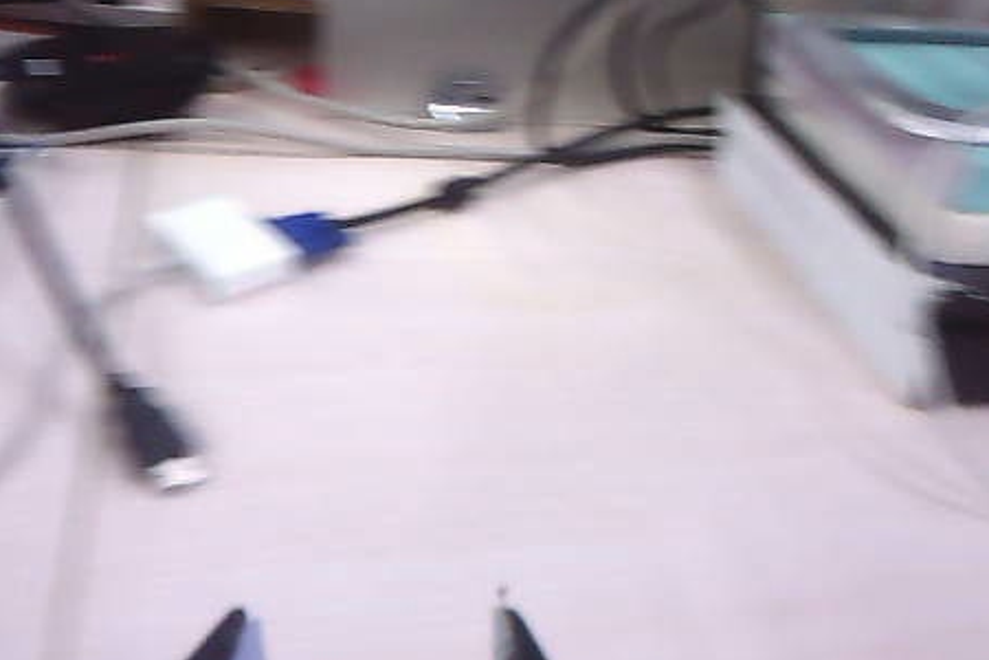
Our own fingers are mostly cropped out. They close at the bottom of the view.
The white adapter block @ x=223, y=245, left of the hand or right of it?
Left

Robot self-check: advance 0.2 metres in gripper direction; still short of the white adapter block @ x=223, y=245? Write 1 for yes and 0 for no.
1

